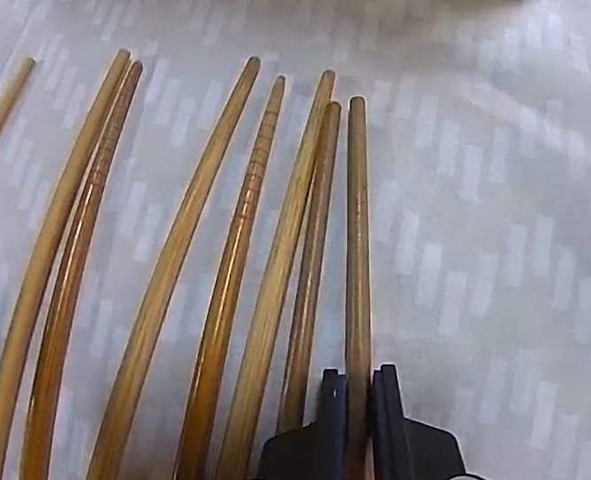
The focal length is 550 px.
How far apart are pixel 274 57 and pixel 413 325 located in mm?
87

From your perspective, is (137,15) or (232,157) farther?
(137,15)

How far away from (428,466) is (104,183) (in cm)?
11.9

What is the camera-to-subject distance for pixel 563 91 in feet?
0.451

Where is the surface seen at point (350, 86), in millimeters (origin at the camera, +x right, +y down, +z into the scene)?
(15, -44, 149)

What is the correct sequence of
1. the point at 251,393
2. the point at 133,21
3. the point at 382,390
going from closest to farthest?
1. the point at 382,390
2. the point at 251,393
3. the point at 133,21

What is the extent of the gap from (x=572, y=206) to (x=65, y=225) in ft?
0.471

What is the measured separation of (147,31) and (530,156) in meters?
0.127

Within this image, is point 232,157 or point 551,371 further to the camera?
point 232,157

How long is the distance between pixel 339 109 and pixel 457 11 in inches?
1.94

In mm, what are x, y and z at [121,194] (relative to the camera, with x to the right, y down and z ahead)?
(-51, -13, 153)

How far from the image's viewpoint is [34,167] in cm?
16.3

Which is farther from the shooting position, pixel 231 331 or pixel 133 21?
pixel 133 21

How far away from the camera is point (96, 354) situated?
0.142 metres

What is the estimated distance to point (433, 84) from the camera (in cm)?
14.5

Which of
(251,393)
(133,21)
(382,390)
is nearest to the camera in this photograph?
(382,390)

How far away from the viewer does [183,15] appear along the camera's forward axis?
6.61 inches

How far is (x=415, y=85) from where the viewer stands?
0.478 feet

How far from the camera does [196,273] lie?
14.2 centimetres

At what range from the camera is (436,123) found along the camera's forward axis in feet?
0.465

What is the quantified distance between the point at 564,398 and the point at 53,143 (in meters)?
0.167

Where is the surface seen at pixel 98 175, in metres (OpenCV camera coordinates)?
(-0.060, -0.020, 0.156)

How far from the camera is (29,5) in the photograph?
0.612 feet
